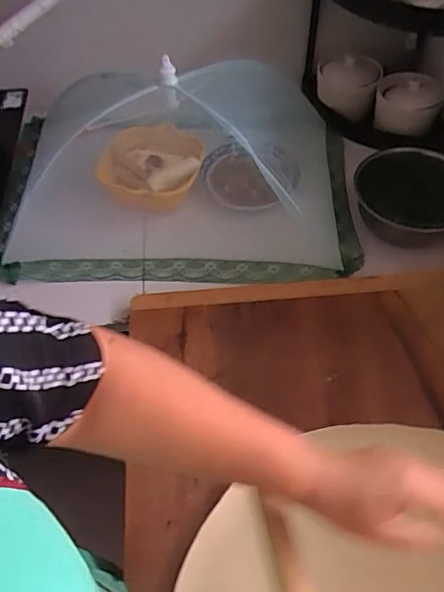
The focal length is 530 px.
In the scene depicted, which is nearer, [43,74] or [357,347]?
[357,347]

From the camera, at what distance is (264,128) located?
1.025 metres

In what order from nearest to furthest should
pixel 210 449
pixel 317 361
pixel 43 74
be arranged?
pixel 210 449 < pixel 317 361 < pixel 43 74

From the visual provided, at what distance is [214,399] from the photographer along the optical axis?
0.386 meters

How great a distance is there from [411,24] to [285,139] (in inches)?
11.11

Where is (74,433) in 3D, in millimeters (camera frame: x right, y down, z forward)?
(-104, 98, 371)

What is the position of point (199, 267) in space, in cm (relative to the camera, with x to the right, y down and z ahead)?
(-3.7, -4.5, 85.5)

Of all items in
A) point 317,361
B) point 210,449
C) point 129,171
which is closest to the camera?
point 210,449

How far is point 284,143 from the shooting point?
1002 mm

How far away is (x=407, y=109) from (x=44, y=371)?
0.937 m

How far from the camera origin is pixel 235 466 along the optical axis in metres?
0.391

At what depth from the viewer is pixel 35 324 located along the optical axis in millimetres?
308

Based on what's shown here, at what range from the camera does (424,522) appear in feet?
1.252

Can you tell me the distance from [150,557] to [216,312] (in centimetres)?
34.2

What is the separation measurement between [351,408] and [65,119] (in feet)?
2.493

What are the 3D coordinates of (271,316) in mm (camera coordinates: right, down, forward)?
(73, 31, 773)

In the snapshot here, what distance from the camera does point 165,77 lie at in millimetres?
810

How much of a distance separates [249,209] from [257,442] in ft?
1.980

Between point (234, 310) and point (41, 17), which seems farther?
point (41, 17)

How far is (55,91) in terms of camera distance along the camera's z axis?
114.9 cm

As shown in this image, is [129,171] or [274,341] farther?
[129,171]

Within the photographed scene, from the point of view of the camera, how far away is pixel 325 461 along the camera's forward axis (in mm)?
396

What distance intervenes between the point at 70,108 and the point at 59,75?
129mm
